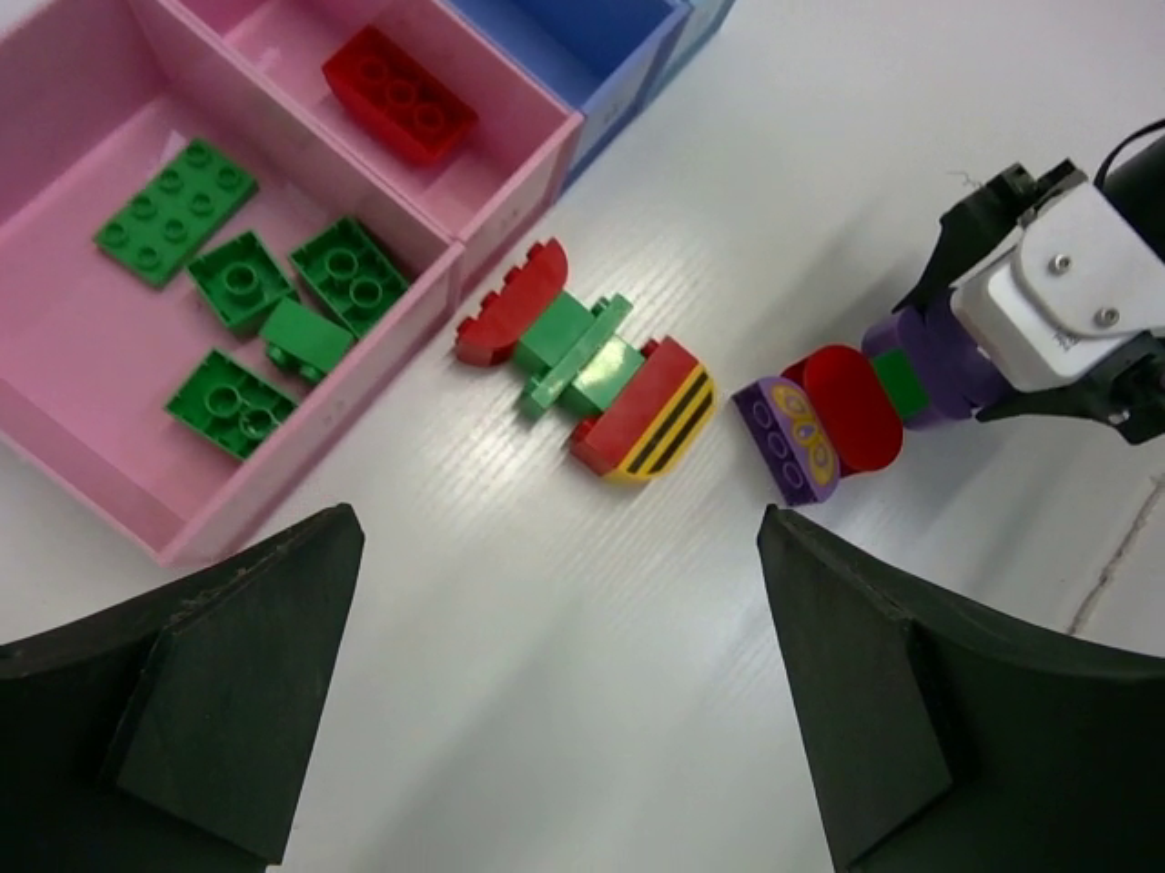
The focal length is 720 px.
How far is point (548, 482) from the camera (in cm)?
32.8
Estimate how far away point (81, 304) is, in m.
0.295
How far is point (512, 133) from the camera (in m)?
0.316
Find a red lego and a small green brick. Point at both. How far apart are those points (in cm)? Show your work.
Red lego: pixel (397, 100), depth ≈ 32.0 cm
Small green brick: pixel (201, 190), depth ≈ 30.4 cm
Gap across the image ≈ 9.2 cm
Depth gap = 32.0 - 30.4 = 1.6 cm
Straight-line distance = sqrt(gap across the image^2 + depth gap^2) = sqrt(9.2^2 + 1.6^2) = 9.3 cm
